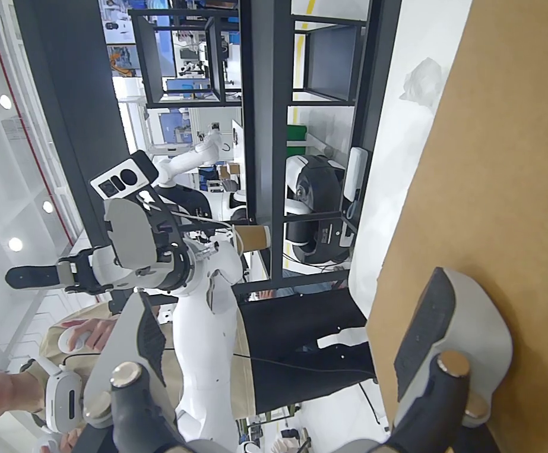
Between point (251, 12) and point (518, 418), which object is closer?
point (518, 418)

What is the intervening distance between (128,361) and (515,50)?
141 millimetres

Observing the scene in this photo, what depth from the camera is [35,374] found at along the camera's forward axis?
745mm

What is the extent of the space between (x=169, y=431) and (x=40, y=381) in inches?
38.14

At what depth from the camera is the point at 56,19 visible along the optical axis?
1.415ft

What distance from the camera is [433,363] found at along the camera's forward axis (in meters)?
0.07

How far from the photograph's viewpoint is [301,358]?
0.83 m

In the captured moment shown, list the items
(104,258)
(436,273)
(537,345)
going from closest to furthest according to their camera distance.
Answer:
(537,345)
(436,273)
(104,258)

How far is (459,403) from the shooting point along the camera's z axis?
59 mm

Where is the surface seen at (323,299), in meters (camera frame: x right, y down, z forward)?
(0.156, 0.245, 0.912)

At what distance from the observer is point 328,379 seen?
0.82 metres

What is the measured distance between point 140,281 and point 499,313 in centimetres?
32.1

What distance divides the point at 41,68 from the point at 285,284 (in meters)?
0.55

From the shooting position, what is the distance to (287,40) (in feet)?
1.45

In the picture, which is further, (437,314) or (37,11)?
(37,11)

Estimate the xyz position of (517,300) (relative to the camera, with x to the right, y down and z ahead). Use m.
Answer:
(0.069, 0.021, 0.072)

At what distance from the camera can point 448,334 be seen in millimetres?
71
